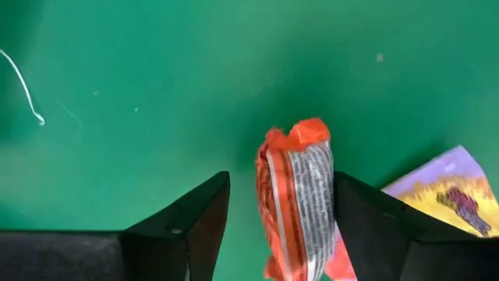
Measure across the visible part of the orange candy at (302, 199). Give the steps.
True span: about 3.0 cm
Endpoints: (258, 202), (332, 198)
Span in pixels = sqrt((332 - 258)^2 + (202 - 198)^2) = 74 px
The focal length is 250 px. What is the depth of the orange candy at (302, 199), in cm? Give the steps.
Depth = focal length * true span / span in pixels = 250 * 3.0 / 74 = 10.1 cm
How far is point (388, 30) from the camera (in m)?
0.095
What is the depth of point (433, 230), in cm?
6.0
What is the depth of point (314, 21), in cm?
9.8
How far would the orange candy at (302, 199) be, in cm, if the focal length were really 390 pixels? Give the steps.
Depth = focal length * true span / span in pixels = 390 * 3.0 / 74 = 15.8 cm
